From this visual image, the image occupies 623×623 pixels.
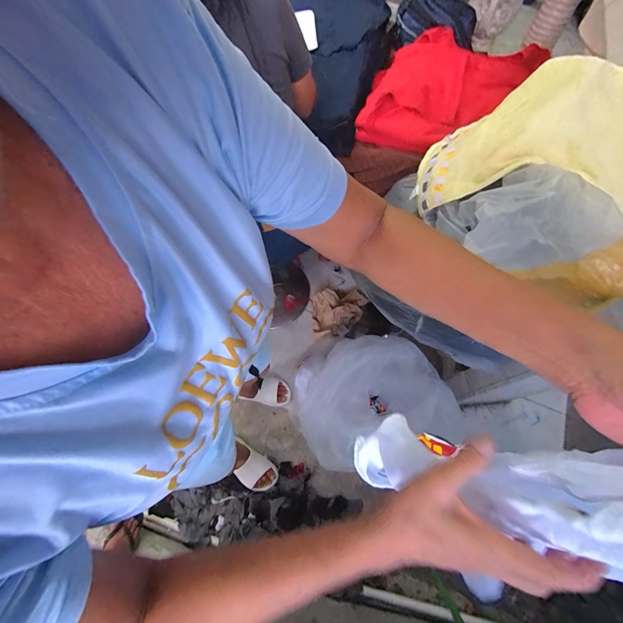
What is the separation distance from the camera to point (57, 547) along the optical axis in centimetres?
16.6

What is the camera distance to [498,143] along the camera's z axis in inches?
22.07

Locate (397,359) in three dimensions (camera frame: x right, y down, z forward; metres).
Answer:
(0.304, 0.167, 1.047)

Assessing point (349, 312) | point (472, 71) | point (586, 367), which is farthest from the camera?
point (349, 312)

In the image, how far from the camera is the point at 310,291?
1412 mm

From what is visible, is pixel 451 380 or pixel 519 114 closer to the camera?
pixel 519 114

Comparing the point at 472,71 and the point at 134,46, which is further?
the point at 472,71

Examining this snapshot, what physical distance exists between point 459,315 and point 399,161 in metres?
0.778

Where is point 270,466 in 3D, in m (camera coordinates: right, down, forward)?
(-0.151, 0.574, 1.106)

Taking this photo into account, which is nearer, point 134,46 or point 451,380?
point 134,46

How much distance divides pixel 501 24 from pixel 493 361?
1.045 metres

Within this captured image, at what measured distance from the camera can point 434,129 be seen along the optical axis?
0.813 meters

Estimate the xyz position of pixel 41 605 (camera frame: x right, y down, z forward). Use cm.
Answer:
(-14.2, 15.5, 15.7)

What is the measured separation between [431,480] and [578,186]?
0.444m

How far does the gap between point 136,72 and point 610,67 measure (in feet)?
2.428

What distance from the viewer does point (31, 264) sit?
0.405ft

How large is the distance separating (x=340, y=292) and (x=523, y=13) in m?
1.733

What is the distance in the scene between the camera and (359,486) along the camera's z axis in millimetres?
1102

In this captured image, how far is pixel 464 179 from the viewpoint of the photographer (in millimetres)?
605

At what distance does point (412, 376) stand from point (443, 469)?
82.8 centimetres

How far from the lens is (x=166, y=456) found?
0.204m

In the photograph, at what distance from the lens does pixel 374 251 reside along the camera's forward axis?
0.303 metres

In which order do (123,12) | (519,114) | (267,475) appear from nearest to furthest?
(123,12)
(519,114)
(267,475)
